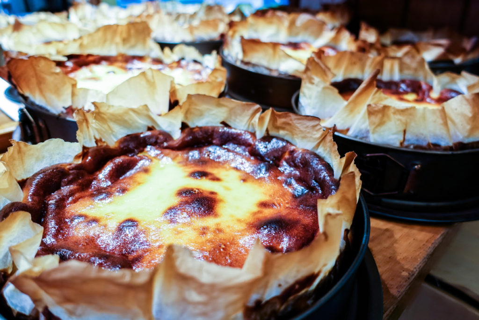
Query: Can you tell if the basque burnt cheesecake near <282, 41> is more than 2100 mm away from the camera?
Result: no
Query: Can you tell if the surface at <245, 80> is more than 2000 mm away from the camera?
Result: no
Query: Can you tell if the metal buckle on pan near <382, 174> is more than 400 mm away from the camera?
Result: yes
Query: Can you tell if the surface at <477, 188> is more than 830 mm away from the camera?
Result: no
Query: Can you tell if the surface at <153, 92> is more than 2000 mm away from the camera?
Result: no
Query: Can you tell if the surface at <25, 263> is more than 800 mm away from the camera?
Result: no
